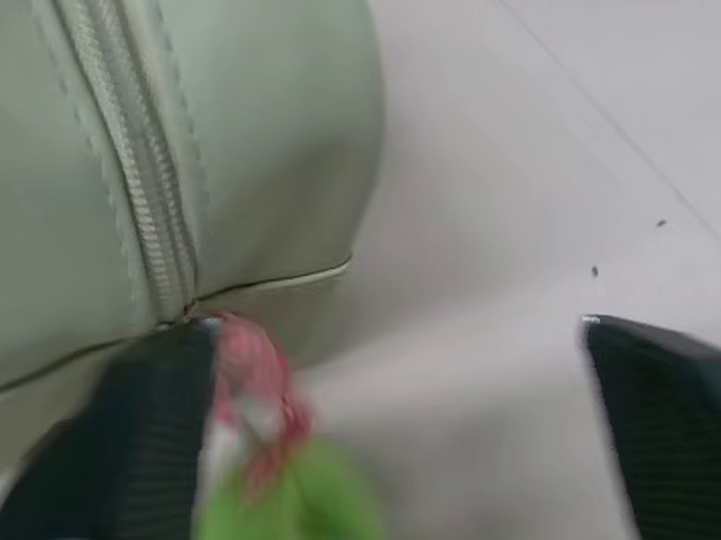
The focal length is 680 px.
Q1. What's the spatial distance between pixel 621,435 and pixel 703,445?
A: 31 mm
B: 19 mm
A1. B

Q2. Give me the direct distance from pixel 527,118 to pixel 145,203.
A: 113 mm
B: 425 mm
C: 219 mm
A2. C

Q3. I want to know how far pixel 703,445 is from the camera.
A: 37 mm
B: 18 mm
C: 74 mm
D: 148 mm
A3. C

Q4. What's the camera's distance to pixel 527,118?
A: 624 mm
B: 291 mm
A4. B

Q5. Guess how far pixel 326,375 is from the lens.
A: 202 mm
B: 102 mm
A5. A

